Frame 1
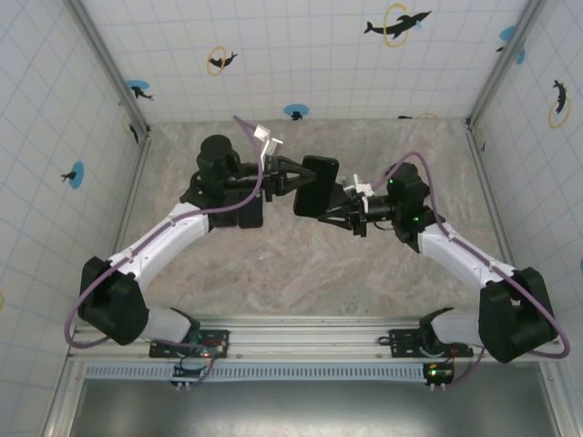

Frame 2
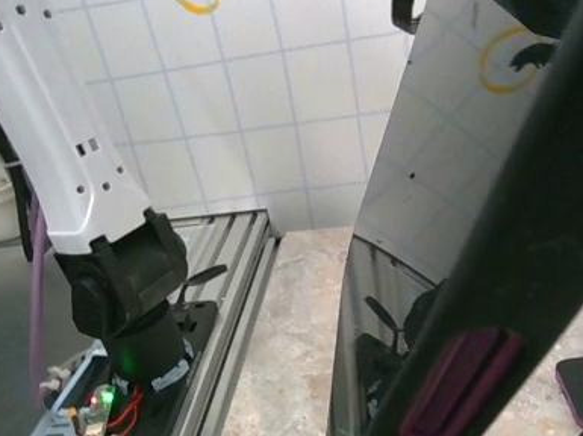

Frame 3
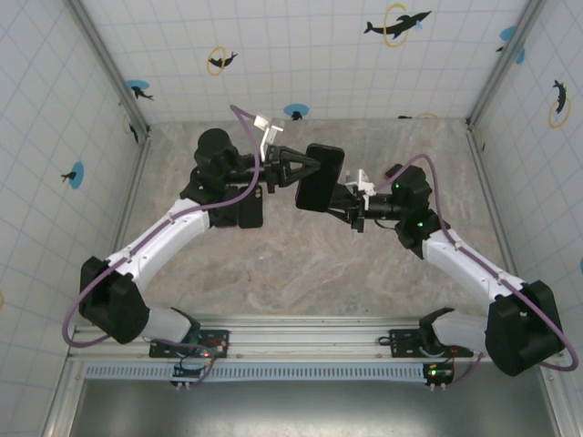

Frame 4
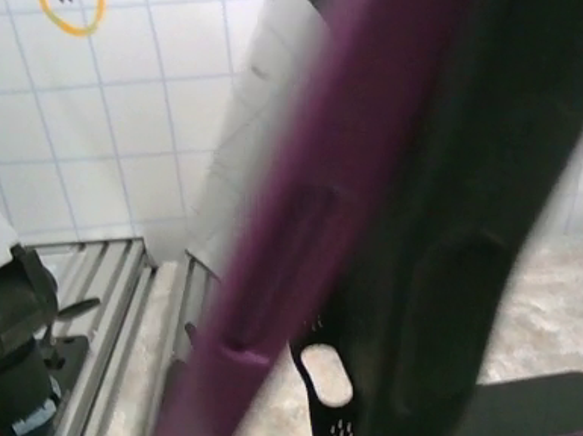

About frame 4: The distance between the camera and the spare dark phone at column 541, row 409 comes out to 44.7 cm.
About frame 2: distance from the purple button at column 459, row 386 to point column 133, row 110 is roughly 75.2 cm
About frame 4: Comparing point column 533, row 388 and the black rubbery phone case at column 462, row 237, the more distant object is point column 533, row 388.
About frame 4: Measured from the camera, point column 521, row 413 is 44.5 cm away.
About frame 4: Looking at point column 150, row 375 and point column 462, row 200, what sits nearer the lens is point column 462, row 200.
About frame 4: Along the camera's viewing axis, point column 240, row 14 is 67.3 cm out.
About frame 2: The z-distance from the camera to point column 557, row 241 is 4.3 cm.
